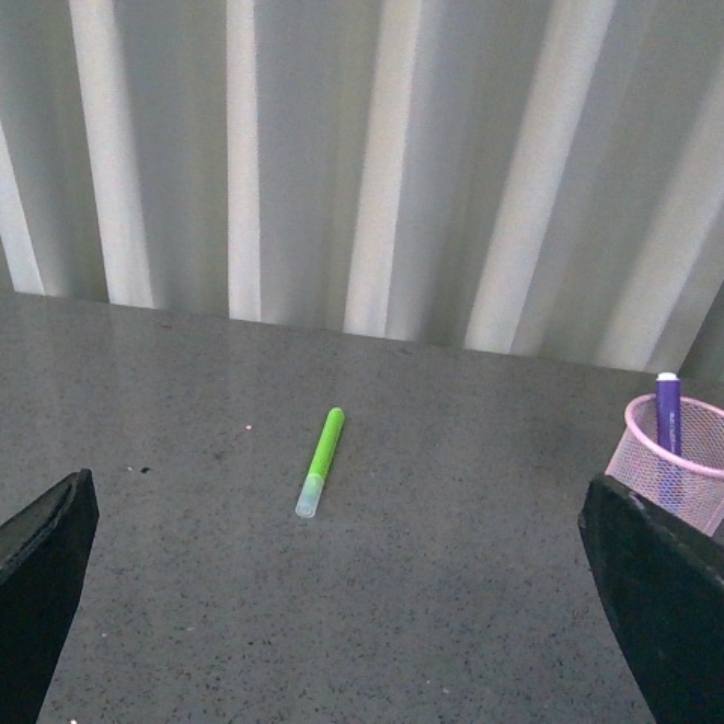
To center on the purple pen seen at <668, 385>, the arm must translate right.
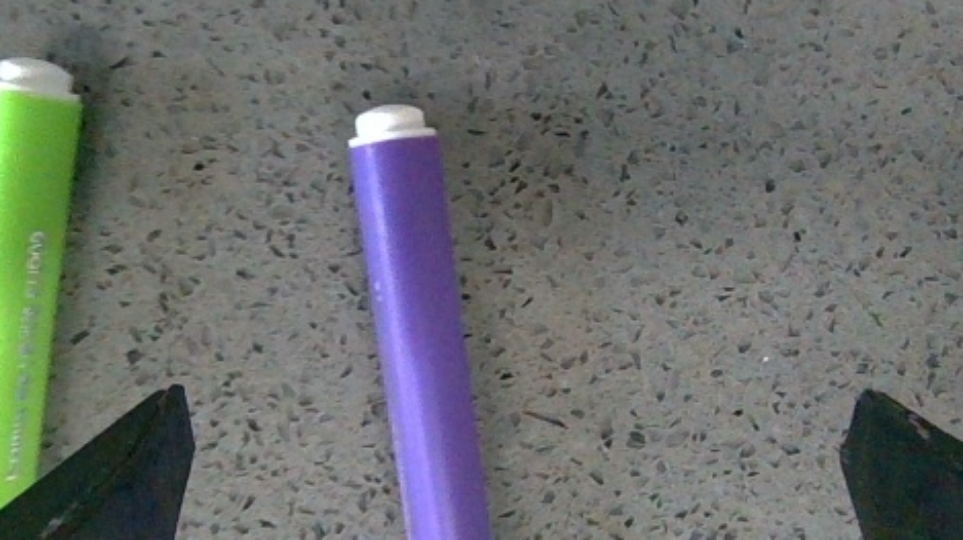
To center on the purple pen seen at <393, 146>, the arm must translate left.
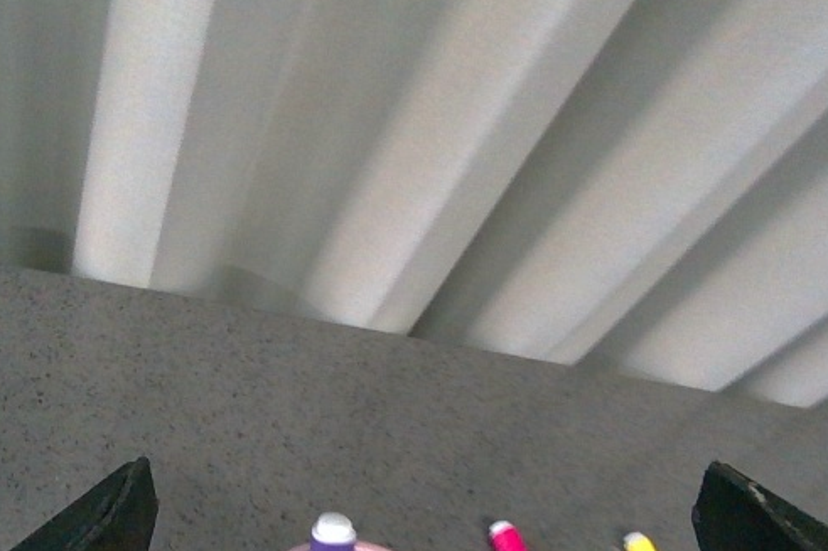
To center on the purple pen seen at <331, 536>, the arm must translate left.
